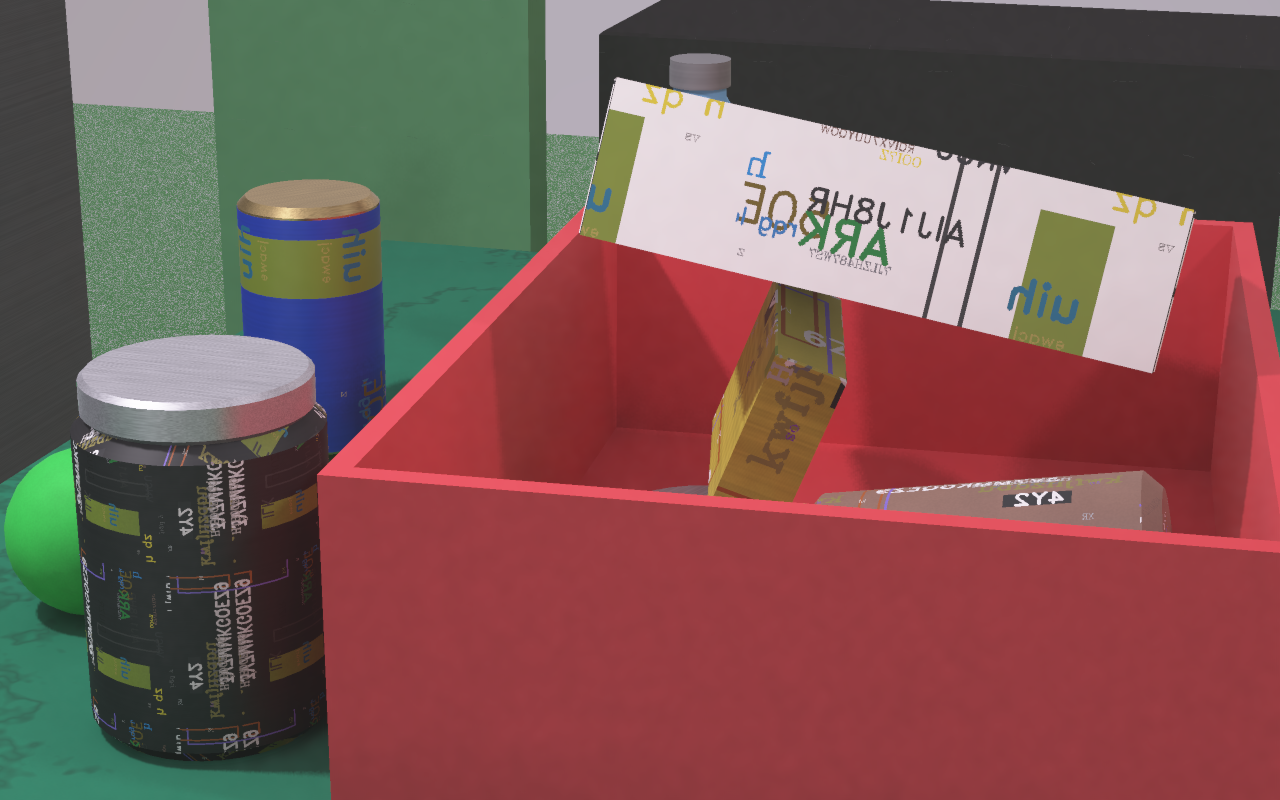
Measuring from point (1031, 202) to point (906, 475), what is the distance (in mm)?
264

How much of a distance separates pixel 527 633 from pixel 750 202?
196mm

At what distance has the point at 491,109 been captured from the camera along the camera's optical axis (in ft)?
9.50

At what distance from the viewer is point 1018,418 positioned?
105.2 cm

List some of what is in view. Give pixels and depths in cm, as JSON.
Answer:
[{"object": "can", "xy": [319, 290], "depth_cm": 102.7}, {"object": "jar", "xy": [201, 544], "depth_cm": 74.0}]

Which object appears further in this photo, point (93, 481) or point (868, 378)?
point (868, 378)

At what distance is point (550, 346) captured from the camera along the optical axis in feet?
3.11

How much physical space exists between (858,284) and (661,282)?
0.894 feet

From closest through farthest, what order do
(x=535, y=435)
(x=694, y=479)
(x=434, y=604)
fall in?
1. (x=434, y=604)
2. (x=535, y=435)
3. (x=694, y=479)

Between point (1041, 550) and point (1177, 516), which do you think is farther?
point (1177, 516)

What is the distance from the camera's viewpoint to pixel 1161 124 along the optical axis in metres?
2.83

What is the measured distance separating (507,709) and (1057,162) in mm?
2282

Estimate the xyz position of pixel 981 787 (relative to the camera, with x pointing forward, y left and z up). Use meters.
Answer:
(0.683, -0.104, -0.118)

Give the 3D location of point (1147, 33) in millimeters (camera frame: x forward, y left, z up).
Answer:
(3003, -680, 491)

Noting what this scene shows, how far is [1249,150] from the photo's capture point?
2.81 meters

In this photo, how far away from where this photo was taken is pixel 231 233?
3054 mm

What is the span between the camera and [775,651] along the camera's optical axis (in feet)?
2.24

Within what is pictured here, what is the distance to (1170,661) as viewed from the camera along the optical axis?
65.8 centimetres
